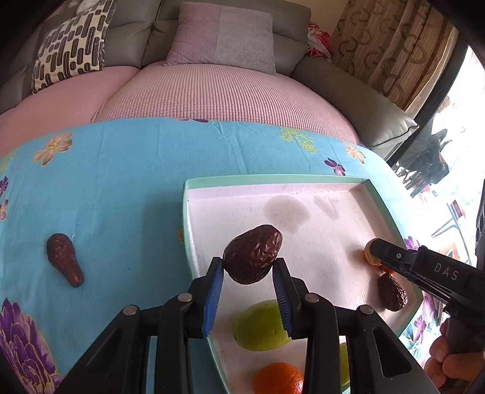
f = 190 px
viewer distance to the pink cover at column 212, row 92 (millimeters): 338
the wrinkled dark red date at column 248, row 257 grip opening (millimeters): 30
the blue floral cloth at column 106, row 184 depth (millimeters): 164
depth at the wrinkled dark red date at column 248, row 257 (millimeters): 109
